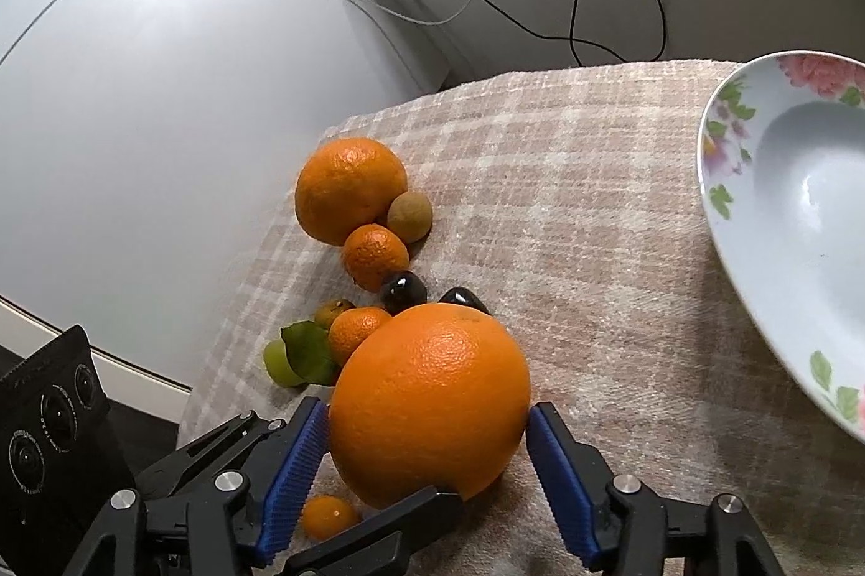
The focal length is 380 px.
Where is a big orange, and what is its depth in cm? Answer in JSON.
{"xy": [431, 402], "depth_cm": 10.1}
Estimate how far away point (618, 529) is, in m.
0.062
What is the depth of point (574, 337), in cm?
14.5
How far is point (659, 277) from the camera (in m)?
0.132
